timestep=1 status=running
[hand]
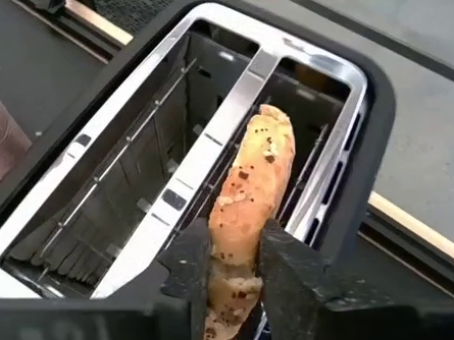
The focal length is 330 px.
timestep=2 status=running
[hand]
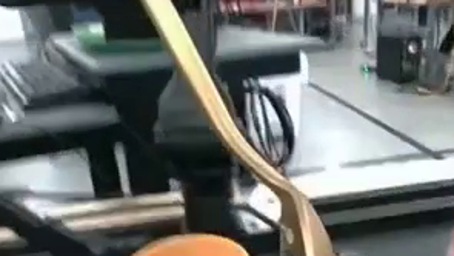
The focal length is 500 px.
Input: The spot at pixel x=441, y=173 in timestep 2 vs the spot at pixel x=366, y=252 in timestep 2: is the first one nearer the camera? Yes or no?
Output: no
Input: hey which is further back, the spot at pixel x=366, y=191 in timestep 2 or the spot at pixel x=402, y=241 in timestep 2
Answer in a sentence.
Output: Of the spot at pixel x=366, y=191 in timestep 2 and the spot at pixel x=402, y=241 in timestep 2, the one with the larger depth is the spot at pixel x=366, y=191 in timestep 2.
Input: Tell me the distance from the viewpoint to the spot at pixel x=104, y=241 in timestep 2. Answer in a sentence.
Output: The depth of the spot at pixel x=104, y=241 in timestep 2 is 53.1 centimeters.
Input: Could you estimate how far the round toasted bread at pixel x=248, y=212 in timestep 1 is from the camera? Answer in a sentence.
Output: The depth at the round toasted bread at pixel x=248, y=212 in timestep 1 is 10.1 centimeters.
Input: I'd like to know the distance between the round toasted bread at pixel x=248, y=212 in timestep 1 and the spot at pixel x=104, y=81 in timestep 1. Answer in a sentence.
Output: The vector from the round toasted bread at pixel x=248, y=212 in timestep 1 to the spot at pixel x=104, y=81 in timestep 1 has a length of 9.0 centimeters.
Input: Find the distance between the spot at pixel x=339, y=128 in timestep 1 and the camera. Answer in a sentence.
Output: The depth of the spot at pixel x=339, y=128 in timestep 1 is 14.5 centimeters.
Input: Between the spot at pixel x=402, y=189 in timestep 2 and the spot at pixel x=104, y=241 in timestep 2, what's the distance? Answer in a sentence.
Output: The 3D distance between the spot at pixel x=402, y=189 in timestep 2 and the spot at pixel x=104, y=241 in timestep 2 comes to 35.9 centimeters.
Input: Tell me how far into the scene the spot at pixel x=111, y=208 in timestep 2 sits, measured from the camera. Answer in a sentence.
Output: Looking through the camera, the spot at pixel x=111, y=208 in timestep 2 is about 64.0 centimeters away.
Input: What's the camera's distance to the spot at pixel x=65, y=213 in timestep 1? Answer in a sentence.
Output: By my estimate, the spot at pixel x=65, y=213 in timestep 1 is 11.8 centimeters from the camera.
